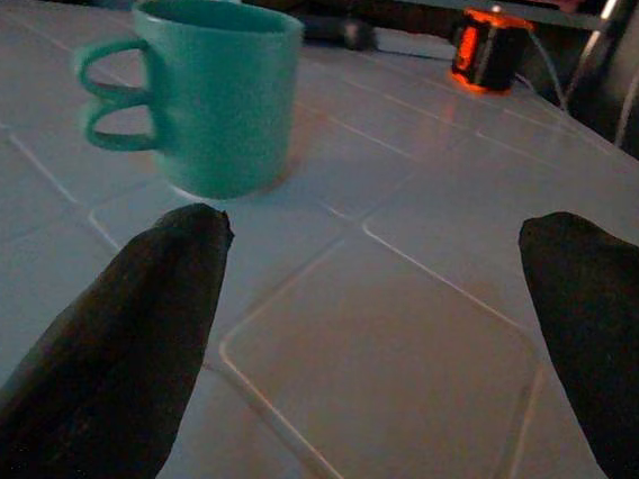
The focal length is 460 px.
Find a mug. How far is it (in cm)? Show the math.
Pixel: (215, 91)
Edges: (78, 79), (292, 106)
Size in the image = sqrt((292 - 78)^2 + (106 - 79)^2) = 216 px
Real size ≈ 9.7 cm
Distance = focal length * real size / size in the image = 460 * 9.7 / 216 = 20.7 cm
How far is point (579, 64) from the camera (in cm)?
78.2
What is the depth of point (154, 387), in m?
0.066
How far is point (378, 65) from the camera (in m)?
0.564
